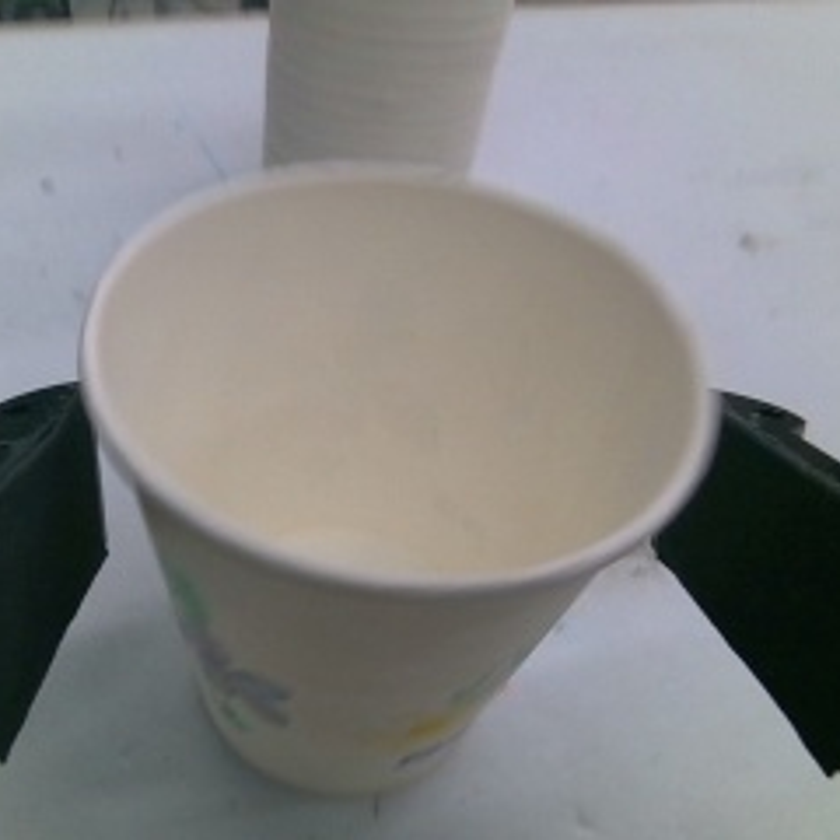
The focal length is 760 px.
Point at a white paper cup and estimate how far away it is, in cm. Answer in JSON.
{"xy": [400, 404], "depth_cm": 13.3}
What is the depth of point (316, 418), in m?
0.136
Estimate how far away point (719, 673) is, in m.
0.148
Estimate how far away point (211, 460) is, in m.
0.121
